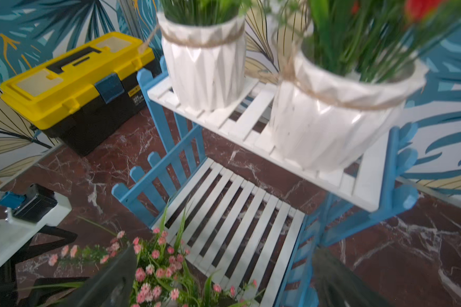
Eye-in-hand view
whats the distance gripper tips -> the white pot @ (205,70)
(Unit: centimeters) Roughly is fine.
15
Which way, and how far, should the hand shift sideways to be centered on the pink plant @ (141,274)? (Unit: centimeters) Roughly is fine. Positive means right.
-10
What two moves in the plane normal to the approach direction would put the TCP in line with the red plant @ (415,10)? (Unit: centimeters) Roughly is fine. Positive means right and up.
[9, 11]
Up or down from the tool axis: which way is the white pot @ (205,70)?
up
